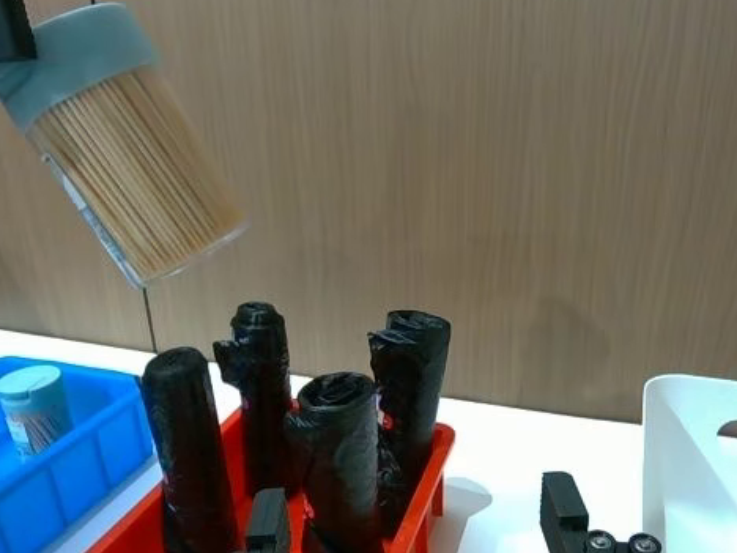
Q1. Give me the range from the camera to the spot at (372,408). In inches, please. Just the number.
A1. 13

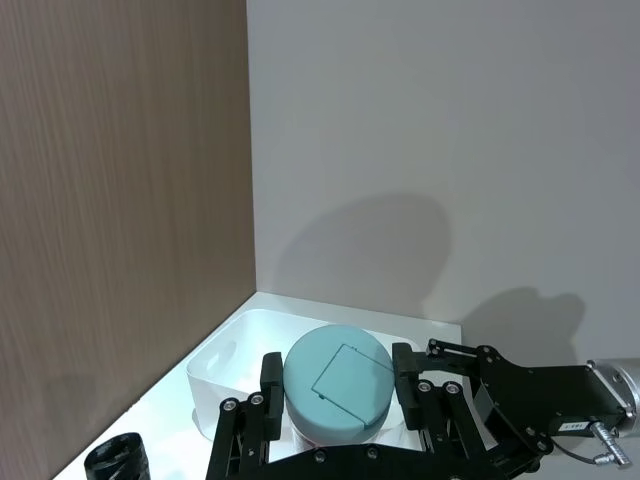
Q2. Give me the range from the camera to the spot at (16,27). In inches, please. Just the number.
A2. 16

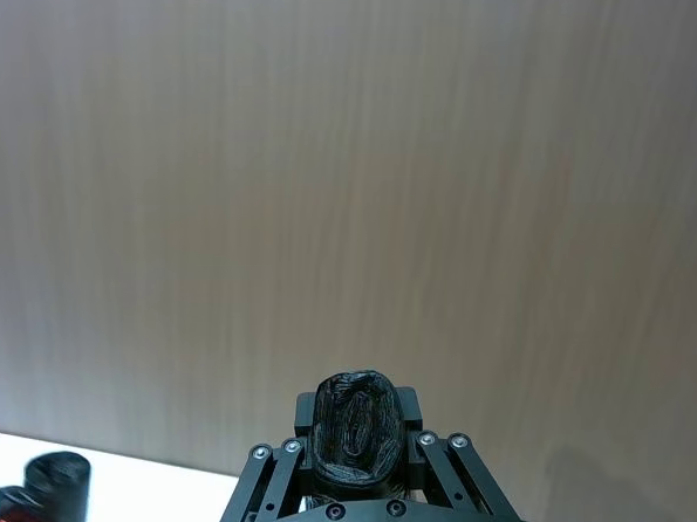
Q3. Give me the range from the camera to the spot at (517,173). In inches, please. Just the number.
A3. 15

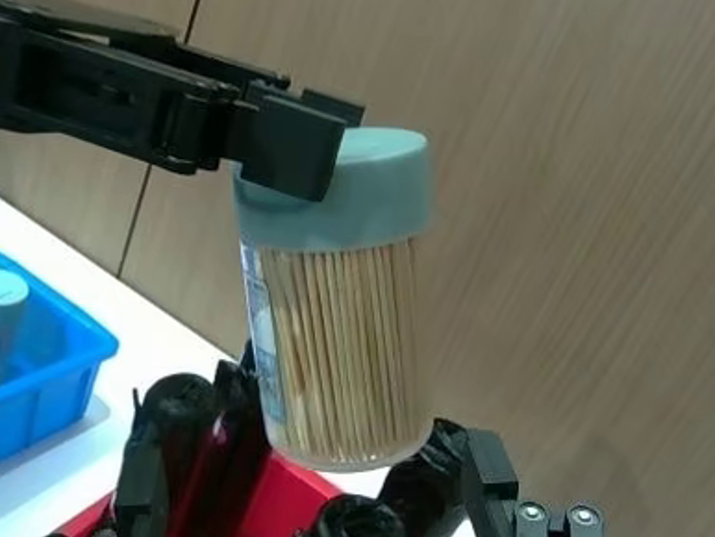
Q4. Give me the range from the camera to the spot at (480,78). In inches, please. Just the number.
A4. 22

